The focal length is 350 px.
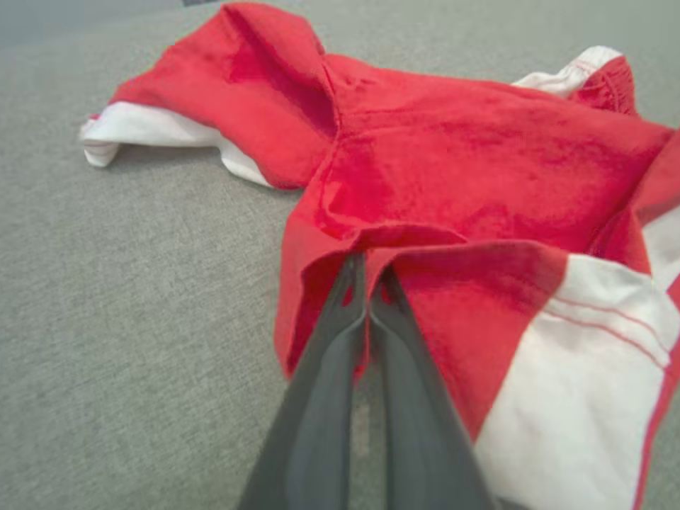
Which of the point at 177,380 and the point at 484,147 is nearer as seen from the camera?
the point at 177,380

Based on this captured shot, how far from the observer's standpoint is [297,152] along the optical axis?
0.482ft

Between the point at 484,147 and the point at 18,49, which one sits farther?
the point at 18,49

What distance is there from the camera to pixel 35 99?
0.618ft

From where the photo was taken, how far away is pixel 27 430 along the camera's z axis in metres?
0.110

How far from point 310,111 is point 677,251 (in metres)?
0.177

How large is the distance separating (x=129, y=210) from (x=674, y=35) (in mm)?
457

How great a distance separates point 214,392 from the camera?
0.118 meters

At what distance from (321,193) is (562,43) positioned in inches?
9.57

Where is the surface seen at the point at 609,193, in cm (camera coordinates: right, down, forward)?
(12.0, -2.7, 14.5)

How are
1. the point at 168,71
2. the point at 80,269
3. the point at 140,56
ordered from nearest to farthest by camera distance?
the point at 80,269
the point at 168,71
the point at 140,56

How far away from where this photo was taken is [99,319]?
5.03 inches

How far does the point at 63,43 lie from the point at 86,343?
223 mm

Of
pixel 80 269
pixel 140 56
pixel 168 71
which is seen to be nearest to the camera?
pixel 80 269

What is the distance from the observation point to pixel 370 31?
0.235 m

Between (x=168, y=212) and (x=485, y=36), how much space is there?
0.246m

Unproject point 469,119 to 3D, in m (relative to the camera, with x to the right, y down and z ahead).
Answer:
(0.058, -0.060, 0.148)

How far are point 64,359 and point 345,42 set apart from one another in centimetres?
23.0

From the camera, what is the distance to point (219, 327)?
128mm

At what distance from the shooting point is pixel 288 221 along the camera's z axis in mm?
138

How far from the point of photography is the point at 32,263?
13.7cm

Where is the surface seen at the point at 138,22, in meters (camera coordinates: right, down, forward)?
(-0.146, -0.169, 0.244)
